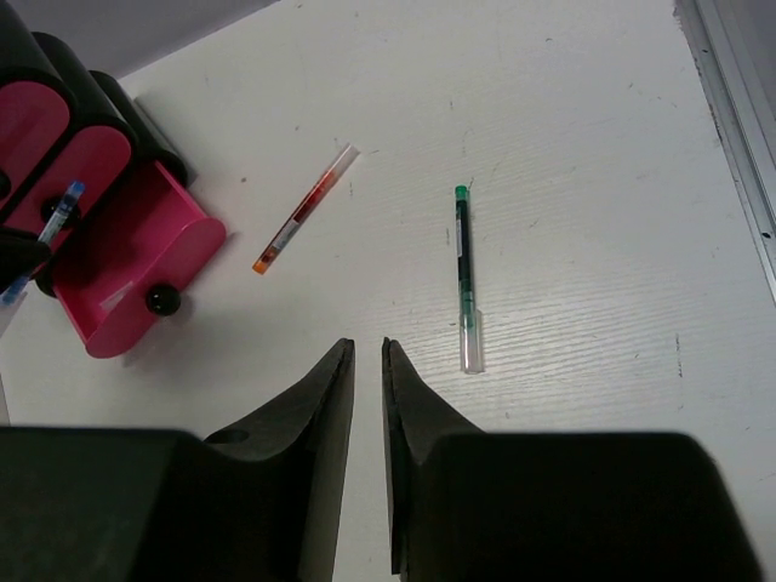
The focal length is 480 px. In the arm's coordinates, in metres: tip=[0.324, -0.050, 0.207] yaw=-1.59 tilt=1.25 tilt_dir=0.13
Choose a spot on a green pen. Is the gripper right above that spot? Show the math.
Green pen: at (469, 315)
Where the gripper would land: (496, 409)
Offset right in the image ~ -0.013 m
Offset up in the image ~ 0.066 m
Image right, in the arm's axes = (cos(yaw), sin(yaw)) = (cos(-1.59), sin(-1.59)) = (-0.019, -1.000)
Image up, in the arm's axes = (-sin(yaw), cos(yaw)) = (1.000, -0.019)
Move = offset right * image right + offset up * image up = -0.013 * (-0.019, -1.000) + 0.066 * (1.000, -0.019) = (0.066, 0.012) m
New position = tip + move = (0.324, -0.050) + (0.066, 0.012) = (0.390, -0.038) m
Length of the move = sqrt(0.066**2 + 0.012**2) = 0.067 m
Lined up (within 0.02 m)? 0.067 >= 0.02, so no
